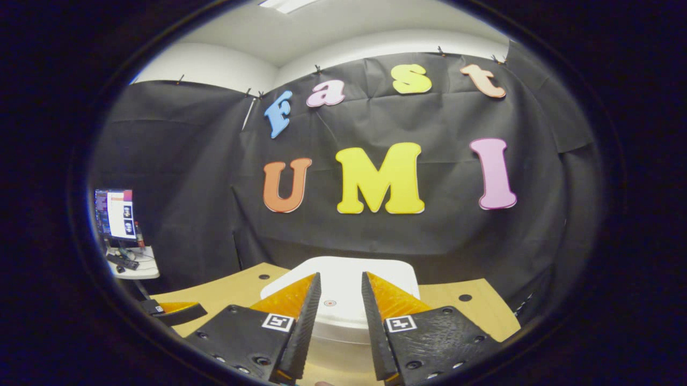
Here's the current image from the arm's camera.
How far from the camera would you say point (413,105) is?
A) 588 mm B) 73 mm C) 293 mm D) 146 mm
A
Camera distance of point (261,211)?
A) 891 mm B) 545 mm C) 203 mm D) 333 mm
A
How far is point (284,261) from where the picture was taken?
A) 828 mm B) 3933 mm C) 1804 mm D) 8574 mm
A
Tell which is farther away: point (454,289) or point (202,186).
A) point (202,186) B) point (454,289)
A
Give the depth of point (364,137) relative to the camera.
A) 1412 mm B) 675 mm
B
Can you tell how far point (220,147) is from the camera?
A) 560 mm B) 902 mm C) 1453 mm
B
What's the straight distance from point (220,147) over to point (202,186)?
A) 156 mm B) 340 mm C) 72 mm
B
